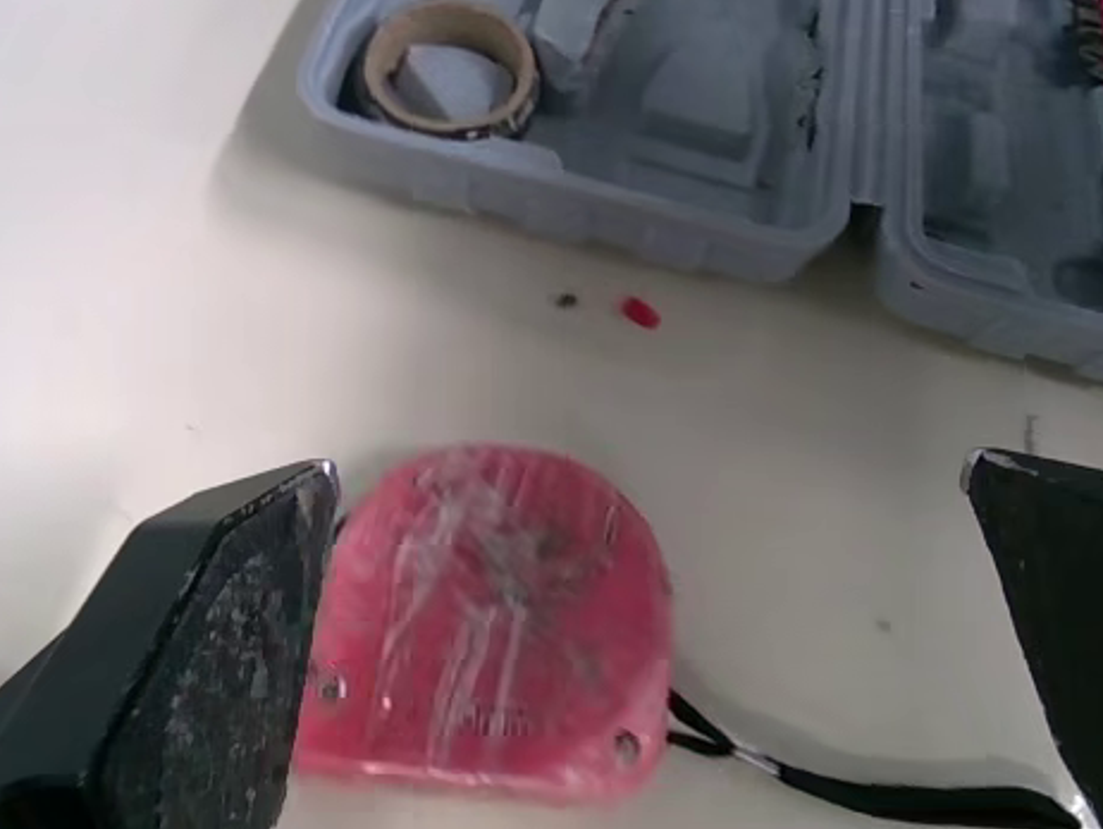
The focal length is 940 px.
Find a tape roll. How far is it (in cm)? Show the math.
Location: (457, 22)
Endpoints: (362, 53), (539, 83)
Apparent span = √((539 - 362)² + (83 - 53)²) = 180 px
True span ≈ 3.8 cm
Distance from the camera = focal length × true span / apparent span = 940 × 3.8 / 180 = 19.8 cm
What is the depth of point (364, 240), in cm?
19.5
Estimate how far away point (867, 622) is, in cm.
17.1
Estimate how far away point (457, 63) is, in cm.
20.7
